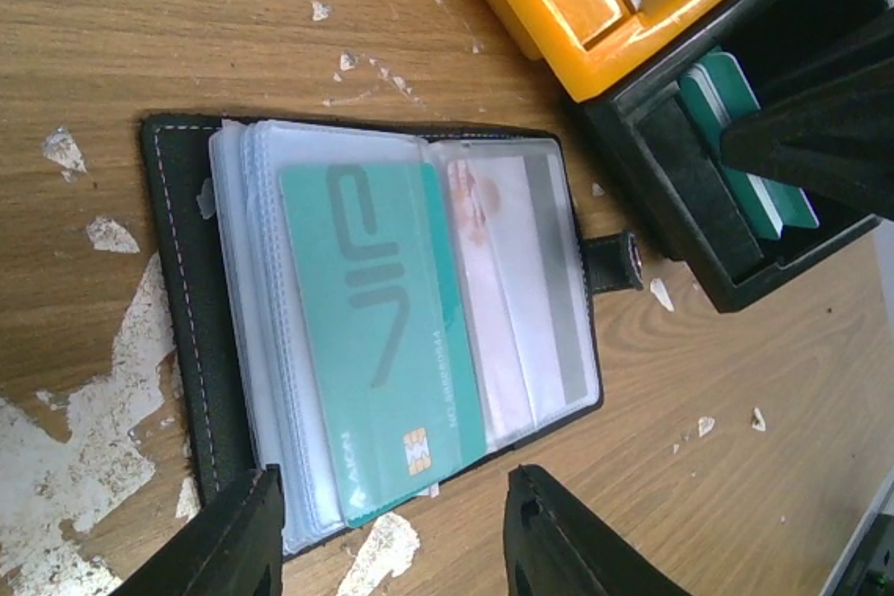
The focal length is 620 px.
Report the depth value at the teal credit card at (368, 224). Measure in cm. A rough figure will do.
16 cm
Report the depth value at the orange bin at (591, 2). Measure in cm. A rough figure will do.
19 cm
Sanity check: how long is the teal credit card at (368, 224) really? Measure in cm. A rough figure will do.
8 cm
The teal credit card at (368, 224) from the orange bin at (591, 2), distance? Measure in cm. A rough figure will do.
10 cm
